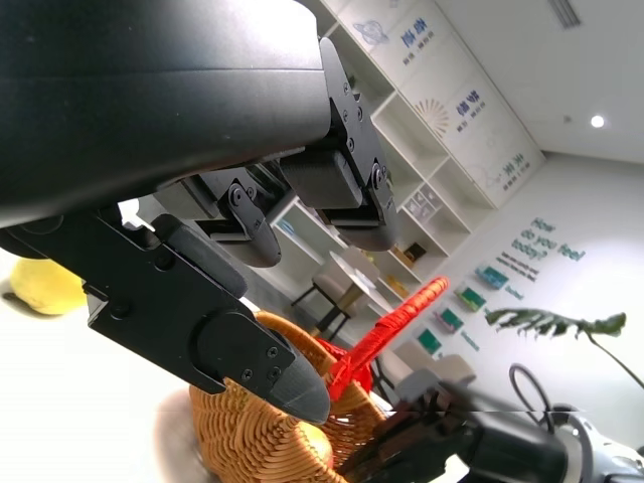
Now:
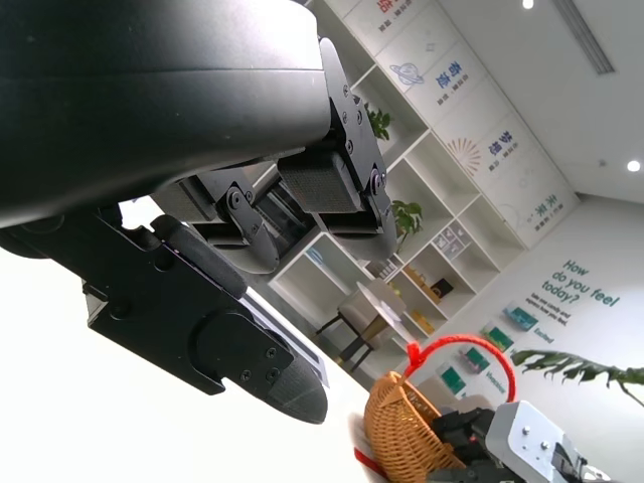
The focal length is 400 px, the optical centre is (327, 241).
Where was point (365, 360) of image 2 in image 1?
[343, 329]
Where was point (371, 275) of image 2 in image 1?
[344, 243]
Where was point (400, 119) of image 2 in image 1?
[366, 81]
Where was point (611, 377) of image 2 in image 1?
[580, 330]
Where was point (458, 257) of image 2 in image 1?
[429, 220]
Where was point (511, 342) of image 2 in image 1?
[484, 301]
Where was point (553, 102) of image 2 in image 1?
[520, 58]
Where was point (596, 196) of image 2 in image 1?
[561, 153]
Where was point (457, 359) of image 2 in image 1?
[432, 321]
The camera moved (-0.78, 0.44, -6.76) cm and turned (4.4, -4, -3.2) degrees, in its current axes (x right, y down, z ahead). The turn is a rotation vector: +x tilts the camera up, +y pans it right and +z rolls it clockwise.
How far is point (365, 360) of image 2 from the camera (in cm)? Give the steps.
Match in image 1: (343, 329)
Lens distortion: small
Without the rotation = (343, 329) rotated by (-4.4, 4, 3.2) degrees = (366, 364)
Parallax in y = 364 - 360 = 4 px, too small to triangulate
Depth by eye ≈ 402.8 cm
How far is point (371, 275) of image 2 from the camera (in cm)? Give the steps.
Match in image 1: (344, 243)
Lens distortion: small
Without the rotation = (344, 243) rotated by (-4.4, 4, 3.2) degrees = (371, 276)
Parallax in y = 276 - 275 = 1 px, too small to triangulate
Depth by eye ≈ 422.0 cm
